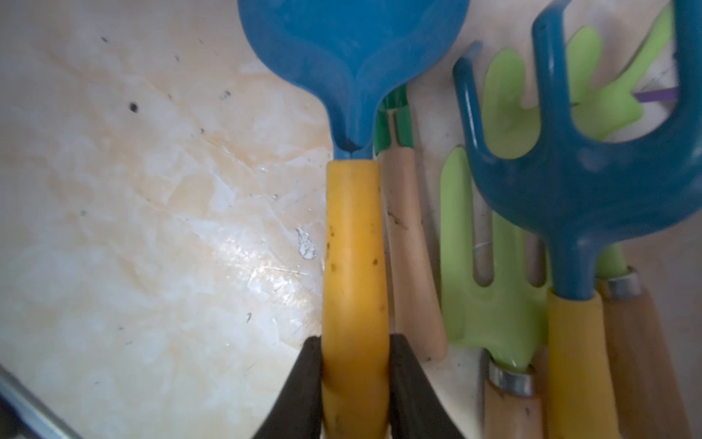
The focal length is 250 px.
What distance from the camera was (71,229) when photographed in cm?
13.3

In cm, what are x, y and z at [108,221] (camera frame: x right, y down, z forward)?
(-13.2, 0.3, 13.3)

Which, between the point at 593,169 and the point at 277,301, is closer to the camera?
the point at 593,169

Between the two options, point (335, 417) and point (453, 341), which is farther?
point (453, 341)

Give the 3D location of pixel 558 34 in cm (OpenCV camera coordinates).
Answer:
(6.9, -5.6, 8.1)

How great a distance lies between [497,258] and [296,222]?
0.103 meters

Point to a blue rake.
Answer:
(353, 57)

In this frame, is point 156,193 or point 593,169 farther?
point 156,193

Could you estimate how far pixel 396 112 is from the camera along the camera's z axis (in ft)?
0.359

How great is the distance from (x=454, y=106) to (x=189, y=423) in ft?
0.696

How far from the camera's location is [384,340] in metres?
0.073

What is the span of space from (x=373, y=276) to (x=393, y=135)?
0.202ft

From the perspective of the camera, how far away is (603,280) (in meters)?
0.112

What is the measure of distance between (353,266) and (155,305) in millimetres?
127

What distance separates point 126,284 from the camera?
0.133 m

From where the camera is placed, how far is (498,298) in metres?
0.119

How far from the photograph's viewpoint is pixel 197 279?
13.2cm

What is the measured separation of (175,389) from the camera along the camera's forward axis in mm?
134
